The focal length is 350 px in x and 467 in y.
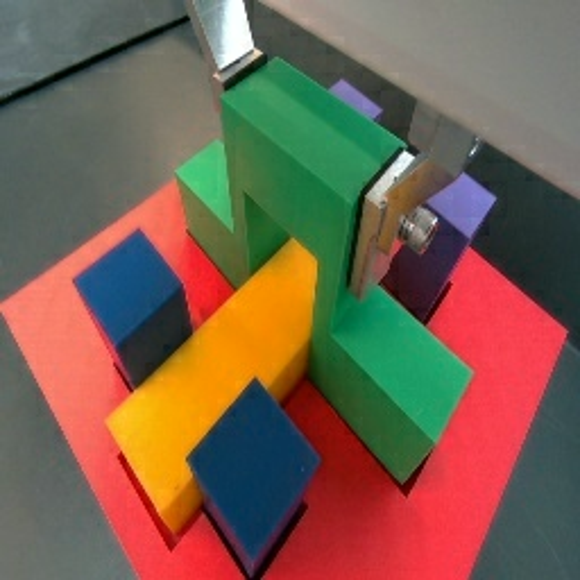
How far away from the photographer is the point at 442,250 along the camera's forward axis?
0.565 feet

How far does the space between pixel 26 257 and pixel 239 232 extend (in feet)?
0.648

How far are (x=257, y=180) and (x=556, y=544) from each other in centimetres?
23.5

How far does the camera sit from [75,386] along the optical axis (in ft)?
0.558

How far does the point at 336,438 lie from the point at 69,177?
0.910 feet

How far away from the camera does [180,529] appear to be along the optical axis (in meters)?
0.148

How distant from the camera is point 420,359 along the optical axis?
5.55 inches

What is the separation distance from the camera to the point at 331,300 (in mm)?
133

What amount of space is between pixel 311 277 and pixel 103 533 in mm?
154

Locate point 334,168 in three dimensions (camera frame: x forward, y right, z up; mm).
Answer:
(109, 16, 28)

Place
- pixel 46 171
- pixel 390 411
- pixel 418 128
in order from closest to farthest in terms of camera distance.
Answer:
pixel 418 128 → pixel 390 411 → pixel 46 171

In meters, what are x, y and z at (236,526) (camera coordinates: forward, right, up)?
(0.100, -0.013, -0.051)

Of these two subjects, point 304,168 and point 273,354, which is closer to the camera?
point 304,168

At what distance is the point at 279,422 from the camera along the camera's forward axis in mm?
114

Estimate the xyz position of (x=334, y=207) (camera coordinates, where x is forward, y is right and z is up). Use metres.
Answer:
(0.108, 0.015, 0.019)

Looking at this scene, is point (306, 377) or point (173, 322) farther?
point (306, 377)

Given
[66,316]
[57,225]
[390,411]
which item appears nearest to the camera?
[390,411]

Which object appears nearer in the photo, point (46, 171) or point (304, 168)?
point (304, 168)

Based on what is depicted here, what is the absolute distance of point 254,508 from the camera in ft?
0.336

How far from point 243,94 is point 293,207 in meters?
0.036

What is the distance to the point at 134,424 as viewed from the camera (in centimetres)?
13.6

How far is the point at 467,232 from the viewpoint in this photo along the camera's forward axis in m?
0.160

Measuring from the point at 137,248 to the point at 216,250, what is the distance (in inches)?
2.37
